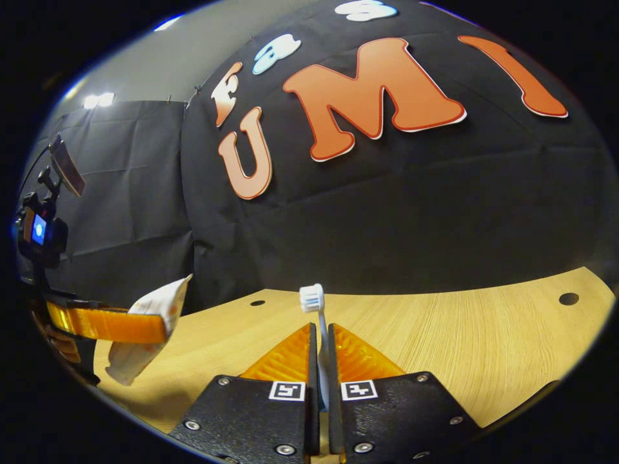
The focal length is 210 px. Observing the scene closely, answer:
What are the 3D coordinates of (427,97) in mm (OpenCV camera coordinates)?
(213, -284, 254)

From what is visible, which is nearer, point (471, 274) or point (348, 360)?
point (348, 360)

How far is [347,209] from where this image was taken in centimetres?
44.7

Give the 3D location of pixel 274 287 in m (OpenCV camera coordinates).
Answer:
(-0.128, 0.228, 0.719)

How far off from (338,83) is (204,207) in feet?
2.32

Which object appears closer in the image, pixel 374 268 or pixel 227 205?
pixel 374 268

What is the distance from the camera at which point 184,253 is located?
782mm

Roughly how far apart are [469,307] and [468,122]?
377mm

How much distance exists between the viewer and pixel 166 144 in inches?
30.12

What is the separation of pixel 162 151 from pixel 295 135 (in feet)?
2.53

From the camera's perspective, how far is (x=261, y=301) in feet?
2.01

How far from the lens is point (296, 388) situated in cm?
6.0

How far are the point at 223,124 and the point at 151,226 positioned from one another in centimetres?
56.2

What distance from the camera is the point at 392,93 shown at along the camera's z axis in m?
0.29

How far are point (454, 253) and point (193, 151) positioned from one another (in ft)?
3.42

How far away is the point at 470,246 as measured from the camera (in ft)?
0.99

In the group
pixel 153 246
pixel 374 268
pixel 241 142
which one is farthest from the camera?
pixel 153 246

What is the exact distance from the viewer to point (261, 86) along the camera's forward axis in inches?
18.66

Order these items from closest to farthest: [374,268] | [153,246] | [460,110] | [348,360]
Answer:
[348,360] < [460,110] < [374,268] < [153,246]

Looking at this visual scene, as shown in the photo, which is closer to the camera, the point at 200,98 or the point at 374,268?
the point at 374,268

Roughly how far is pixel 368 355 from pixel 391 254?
1.160 feet

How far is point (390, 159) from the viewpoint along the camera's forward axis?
1.157ft

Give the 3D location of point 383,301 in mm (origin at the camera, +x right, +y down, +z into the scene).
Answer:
(165, 175, 414)
